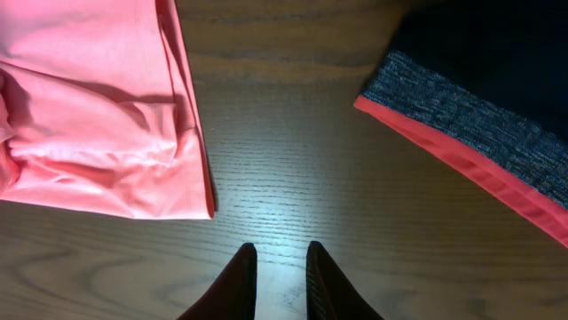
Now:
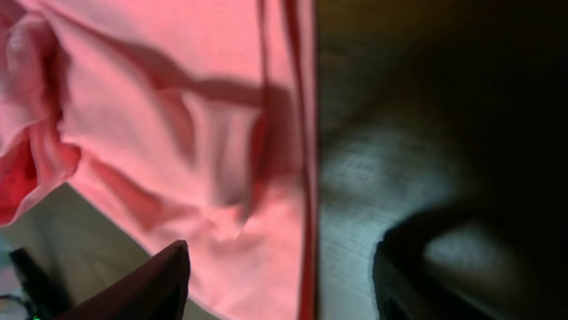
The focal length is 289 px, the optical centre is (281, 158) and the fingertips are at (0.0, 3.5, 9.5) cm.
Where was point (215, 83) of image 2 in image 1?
[149, 96]
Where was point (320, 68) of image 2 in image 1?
[194, 85]
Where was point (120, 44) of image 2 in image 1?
[81, 83]
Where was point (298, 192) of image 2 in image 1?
[195, 137]
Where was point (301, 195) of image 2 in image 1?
[196, 138]
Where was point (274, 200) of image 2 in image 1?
[185, 143]
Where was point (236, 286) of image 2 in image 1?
[172, 195]
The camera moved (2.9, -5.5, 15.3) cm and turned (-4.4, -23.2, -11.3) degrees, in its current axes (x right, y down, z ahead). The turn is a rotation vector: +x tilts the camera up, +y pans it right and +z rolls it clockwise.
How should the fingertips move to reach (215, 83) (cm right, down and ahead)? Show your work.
Match in image 1: (149, 96)
Lens distortion: small
Without the rotation = (149, 96) rotated by (4.4, 23.2, 11.3) degrees = (288, 66)
Disparity in x = 288 − 215 = 73 px
Pixels from centre = 288 − 281 = 7 px
Depth = (focal length × move right − pixels from centre × move ahead) / disparity = (289 × 2.9 − 7 × 15.3) / 73 = (838.1 − 107.1) / 73 = 731 / 73 = 10.0 cm
Right of the camera = (x − centre x) × depth / focal length = (215 − 281) × 10.0 / 289 = -2.3 cm
Down from the camera = (y − centre y) × depth / focal length = (83 − 158) × 10.0 / 289 = -2.6 cm
Offset = (right, down, depth) − fingertips = (-2.3, -2.6, 10.0) − (0.0, 3.5, 9.5) = (-2.3, -6.1, 0.5) cm
Between the fingers? no
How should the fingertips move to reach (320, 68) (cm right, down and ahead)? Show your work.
Match in image 1: (194, 85)
Lens distortion: small, but the parallax is too slight for a reliable depth
Depth by eye ≈ 8.9 cm
Right of the camera = (x − centre x) × depth / focal length = (320 − 281) × 8.9 / 289 = 1.2 cm
Down from the camera = (y − centre y) × depth / focal length = (68 − 158) × 8.9 / 289 = -2.8 cm
Offset = (right, down, depth) − fingertips = (1.2, -2.8, 8.9) − (0.0, 3.5, 9.5) = (1.2, -6.3, -0.6) cm
Between the fingers? no
